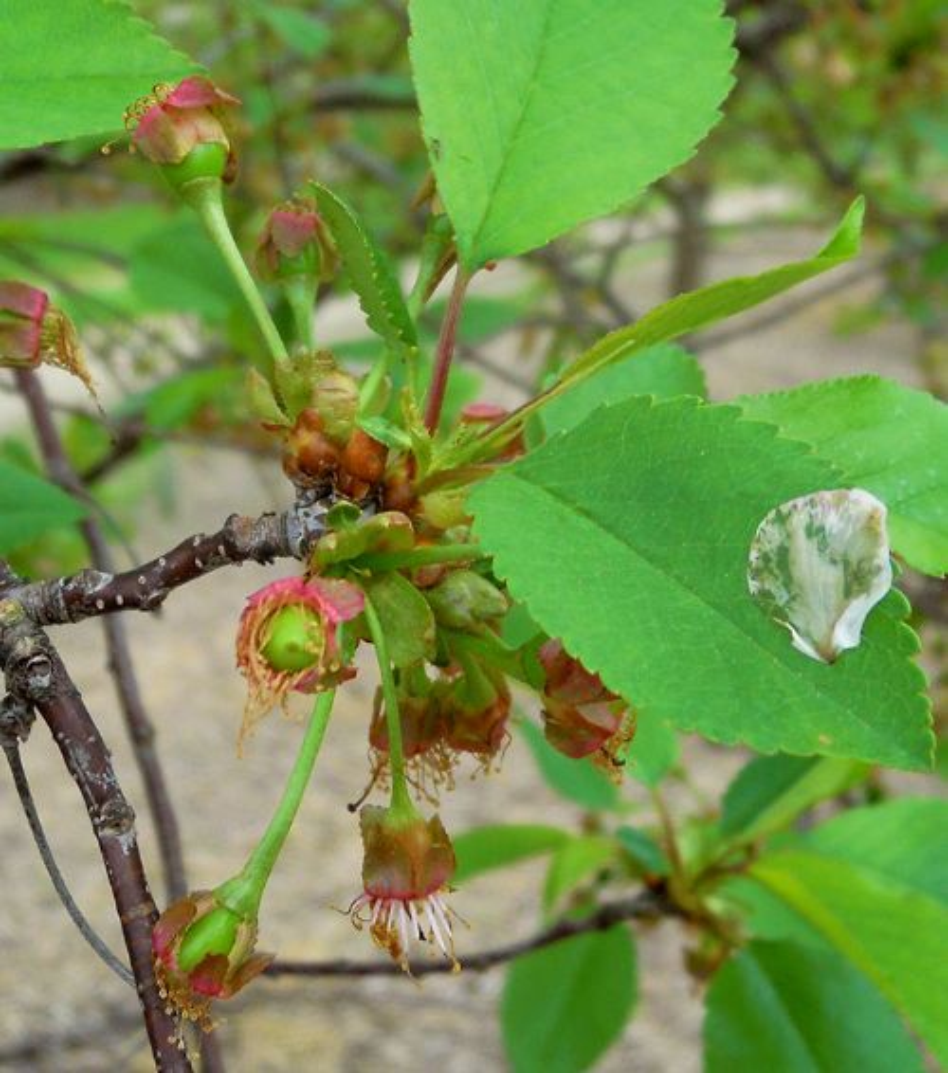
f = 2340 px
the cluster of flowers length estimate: 83 millimeters.
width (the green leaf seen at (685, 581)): 26 millimeters.
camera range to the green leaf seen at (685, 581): 198 millimeters.
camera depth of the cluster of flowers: 200 millimeters.
